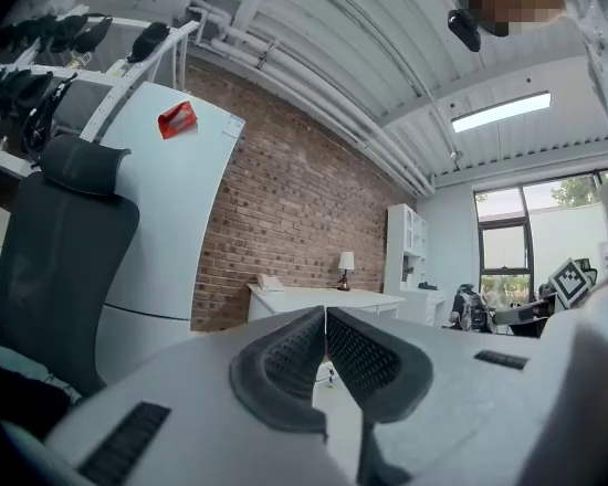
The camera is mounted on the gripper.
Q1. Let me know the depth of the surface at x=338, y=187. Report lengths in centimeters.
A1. 173.9

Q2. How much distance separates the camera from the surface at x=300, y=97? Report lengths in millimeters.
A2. 1267

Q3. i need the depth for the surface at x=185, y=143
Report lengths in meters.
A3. 0.497

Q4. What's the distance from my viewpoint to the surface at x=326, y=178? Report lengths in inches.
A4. 64.7

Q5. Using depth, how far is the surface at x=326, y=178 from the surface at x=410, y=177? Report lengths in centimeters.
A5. 161.2

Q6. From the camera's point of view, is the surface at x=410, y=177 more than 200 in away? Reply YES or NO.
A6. NO.

